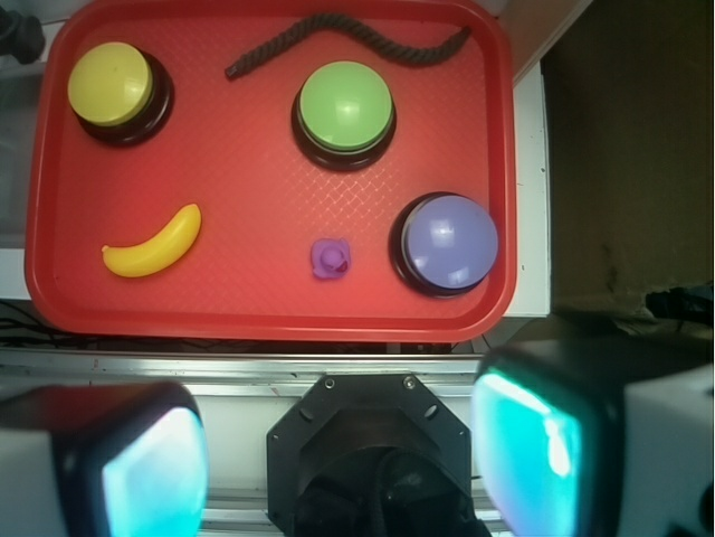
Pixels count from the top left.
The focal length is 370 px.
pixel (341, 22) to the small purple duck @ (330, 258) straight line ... 21.1 cm
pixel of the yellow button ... (113, 86)
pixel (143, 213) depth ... 30.5 cm
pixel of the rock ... Not in frame
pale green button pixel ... (346, 111)
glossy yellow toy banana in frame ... 1
